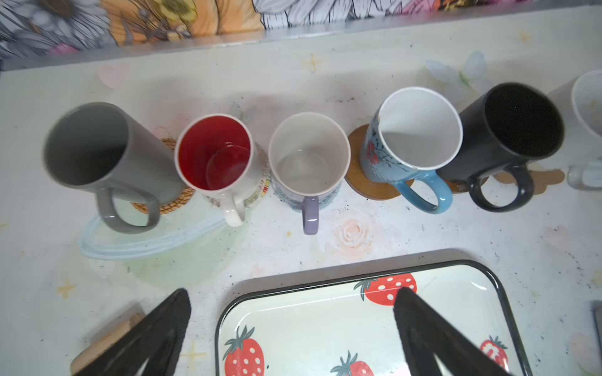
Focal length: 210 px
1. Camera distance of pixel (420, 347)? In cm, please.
8.1 cm
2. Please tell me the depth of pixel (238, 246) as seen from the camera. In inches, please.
11.3 in
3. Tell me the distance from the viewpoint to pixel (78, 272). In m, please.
0.279 m
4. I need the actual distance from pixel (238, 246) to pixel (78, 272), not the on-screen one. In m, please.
0.211 m
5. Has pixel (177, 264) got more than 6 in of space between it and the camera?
yes
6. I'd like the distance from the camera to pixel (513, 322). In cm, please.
25.1 cm
